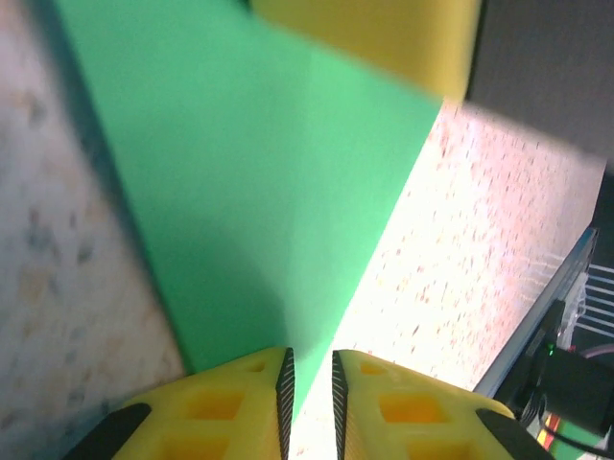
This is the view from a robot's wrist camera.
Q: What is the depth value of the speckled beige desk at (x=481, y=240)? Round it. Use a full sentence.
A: From where the picture was taken, the speckled beige desk at (x=481, y=240) is about 19 cm away.
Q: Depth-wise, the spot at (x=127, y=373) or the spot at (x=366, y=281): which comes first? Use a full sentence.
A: Between the spot at (x=127, y=373) and the spot at (x=366, y=281), the lens is nearest to the spot at (x=127, y=373).
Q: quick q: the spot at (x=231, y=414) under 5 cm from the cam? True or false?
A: False
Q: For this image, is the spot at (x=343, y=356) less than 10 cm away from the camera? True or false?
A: True
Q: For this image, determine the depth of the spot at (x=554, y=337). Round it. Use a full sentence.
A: In this image, the depth of the spot at (x=554, y=337) is roughly 40 cm.
